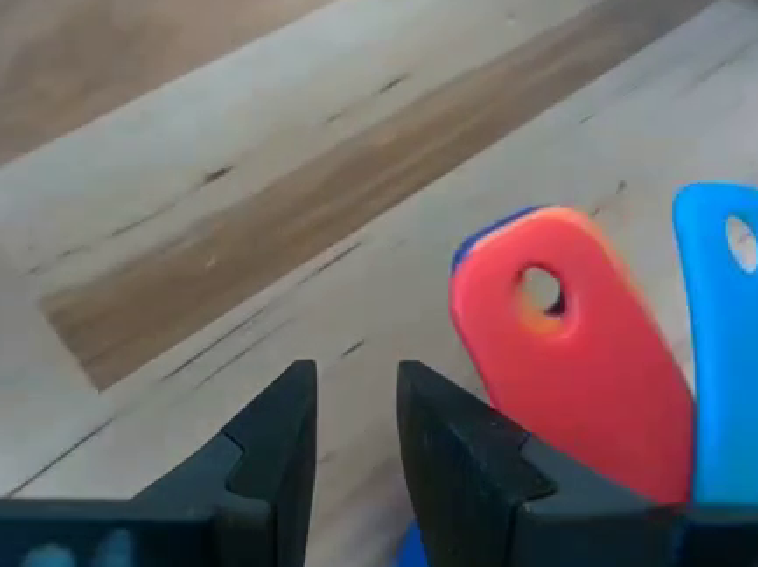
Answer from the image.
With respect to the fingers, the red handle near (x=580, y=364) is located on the right.
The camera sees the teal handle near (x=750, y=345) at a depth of 9 centimetres.
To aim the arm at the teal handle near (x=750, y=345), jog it 6 centimetres to the right and 1 centimetre up.
